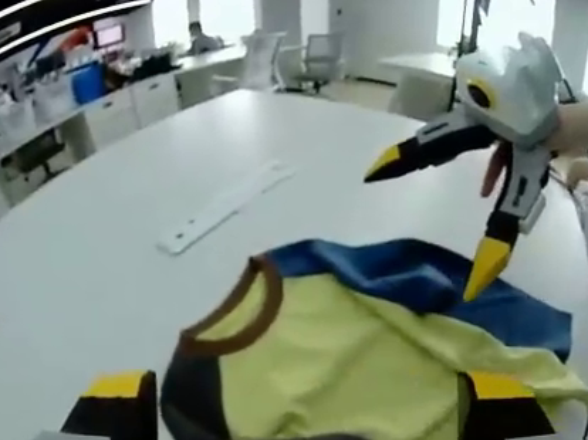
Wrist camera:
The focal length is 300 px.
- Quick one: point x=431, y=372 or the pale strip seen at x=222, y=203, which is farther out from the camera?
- That's the pale strip seen at x=222, y=203.
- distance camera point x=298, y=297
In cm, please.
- I'd say 32 centimetres.
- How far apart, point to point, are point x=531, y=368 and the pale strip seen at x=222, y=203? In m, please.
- I get 0.48 metres.
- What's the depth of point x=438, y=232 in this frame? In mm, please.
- It's 400 millimetres away.
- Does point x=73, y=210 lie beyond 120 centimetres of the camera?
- no
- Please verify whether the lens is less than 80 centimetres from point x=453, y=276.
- yes
